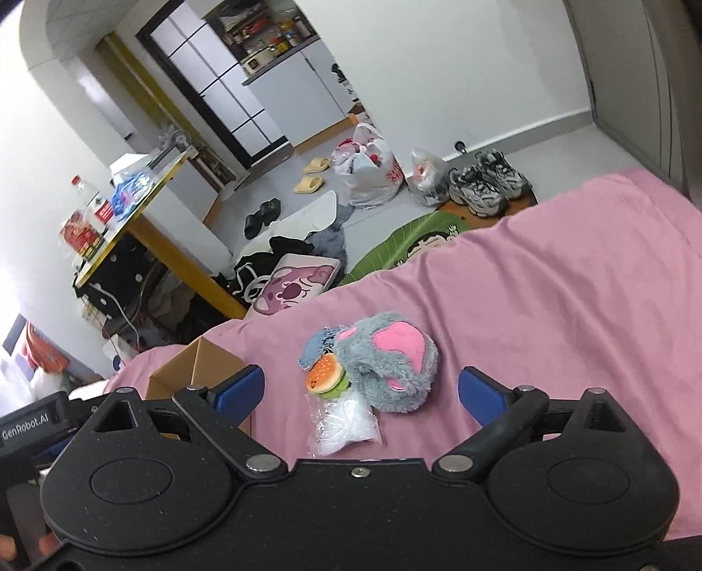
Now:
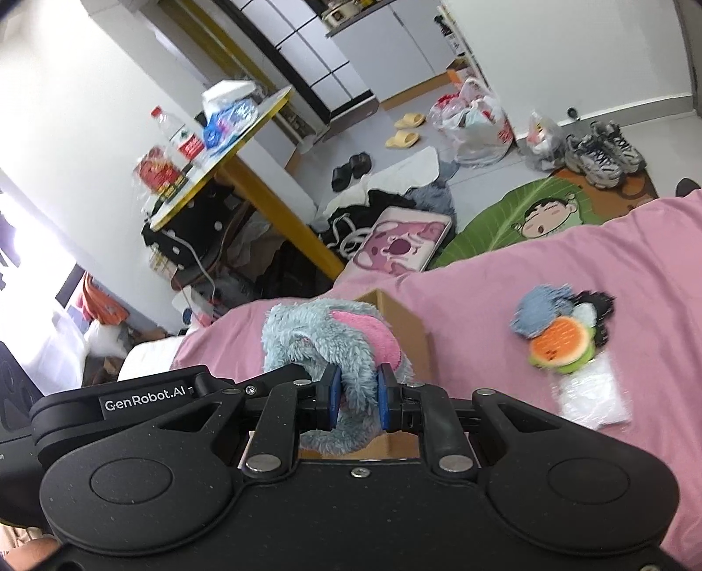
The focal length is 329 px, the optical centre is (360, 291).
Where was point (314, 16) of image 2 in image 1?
[235, 63]
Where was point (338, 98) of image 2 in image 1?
[258, 143]
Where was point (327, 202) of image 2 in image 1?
[241, 249]
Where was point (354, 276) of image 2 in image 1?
[253, 320]
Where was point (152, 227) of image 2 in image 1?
[77, 284]
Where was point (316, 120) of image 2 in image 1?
[237, 166]
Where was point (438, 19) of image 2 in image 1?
[334, 66]
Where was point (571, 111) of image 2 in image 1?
[458, 144]
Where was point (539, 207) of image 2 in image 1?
[421, 242]
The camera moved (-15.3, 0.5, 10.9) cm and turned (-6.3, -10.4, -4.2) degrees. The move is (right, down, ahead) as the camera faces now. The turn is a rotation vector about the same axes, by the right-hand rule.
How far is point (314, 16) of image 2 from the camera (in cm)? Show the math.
Same point in image 1: (235, 63)
Lens distortion: too large to triangulate
Depth by eye ≈ 195.8 cm
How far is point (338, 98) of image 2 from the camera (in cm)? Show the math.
Same point in image 1: (258, 143)
Lens distortion: too large to triangulate
Depth by eye ≈ 261.4 cm
